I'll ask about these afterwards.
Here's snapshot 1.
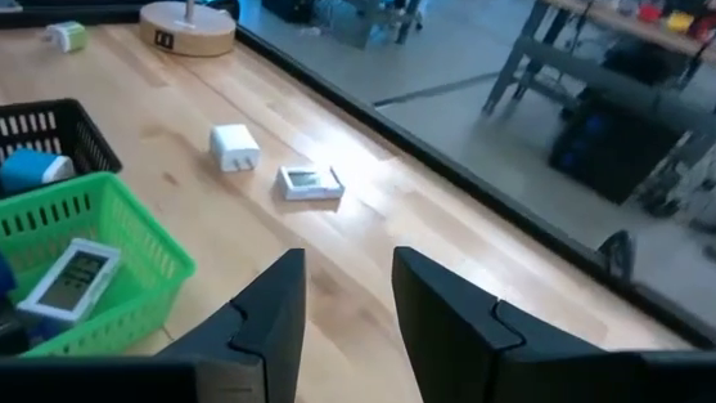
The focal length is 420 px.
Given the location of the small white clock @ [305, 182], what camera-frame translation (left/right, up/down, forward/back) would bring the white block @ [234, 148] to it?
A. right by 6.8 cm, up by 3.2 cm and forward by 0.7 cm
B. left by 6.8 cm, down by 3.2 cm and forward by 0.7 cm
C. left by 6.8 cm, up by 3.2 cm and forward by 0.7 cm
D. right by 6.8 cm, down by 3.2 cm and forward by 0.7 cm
D

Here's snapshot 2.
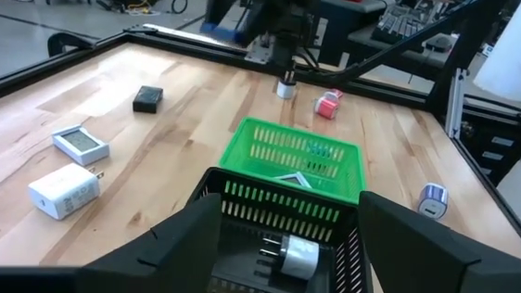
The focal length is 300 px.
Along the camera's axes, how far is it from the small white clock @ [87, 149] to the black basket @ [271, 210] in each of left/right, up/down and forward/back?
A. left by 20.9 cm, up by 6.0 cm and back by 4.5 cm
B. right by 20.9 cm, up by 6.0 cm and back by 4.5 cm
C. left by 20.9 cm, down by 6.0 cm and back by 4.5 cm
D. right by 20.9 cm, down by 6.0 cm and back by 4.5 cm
D

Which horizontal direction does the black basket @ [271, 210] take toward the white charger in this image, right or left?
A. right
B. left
B

